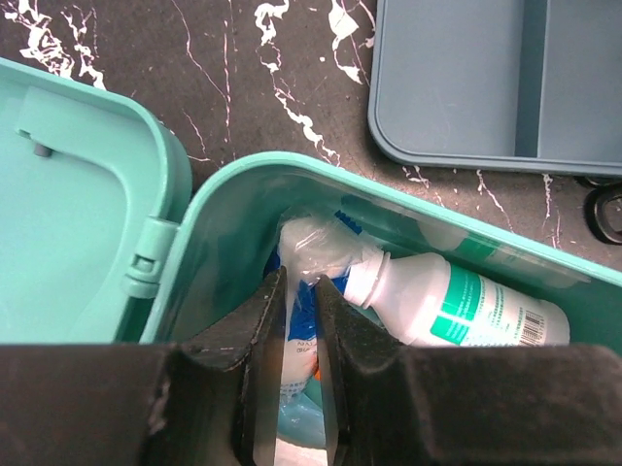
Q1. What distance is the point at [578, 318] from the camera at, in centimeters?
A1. Looks like 15.7 cm.

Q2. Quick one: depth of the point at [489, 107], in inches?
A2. Somewhere near 7.7 in.

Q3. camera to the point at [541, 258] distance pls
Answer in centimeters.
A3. Close to 8.4 cm.

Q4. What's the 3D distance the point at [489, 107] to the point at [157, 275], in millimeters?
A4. ~185 mm

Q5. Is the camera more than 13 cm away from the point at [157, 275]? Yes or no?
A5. No

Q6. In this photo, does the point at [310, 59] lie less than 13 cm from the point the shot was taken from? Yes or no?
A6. No

